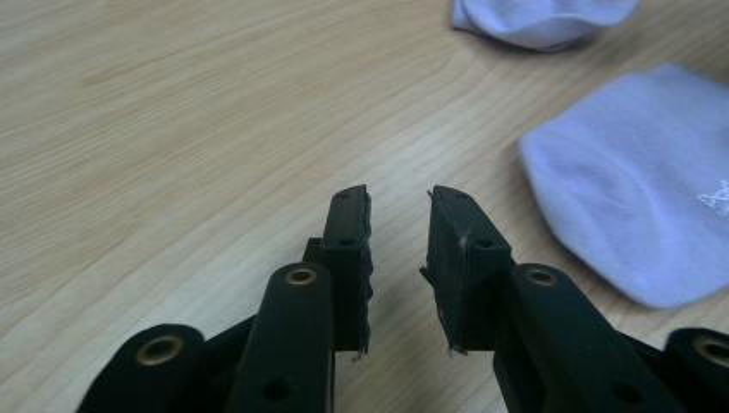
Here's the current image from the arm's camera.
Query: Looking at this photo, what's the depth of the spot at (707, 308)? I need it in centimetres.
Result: 12.5 cm
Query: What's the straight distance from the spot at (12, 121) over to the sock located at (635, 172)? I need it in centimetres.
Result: 26.9 cm
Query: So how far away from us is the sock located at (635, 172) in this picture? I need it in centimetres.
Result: 14.9 cm
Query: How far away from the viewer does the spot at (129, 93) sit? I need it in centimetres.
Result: 17.5 cm
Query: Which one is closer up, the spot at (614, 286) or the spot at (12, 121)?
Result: The spot at (614, 286)
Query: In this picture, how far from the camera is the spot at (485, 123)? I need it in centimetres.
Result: 16.4 cm
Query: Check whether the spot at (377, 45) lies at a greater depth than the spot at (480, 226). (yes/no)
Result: Yes
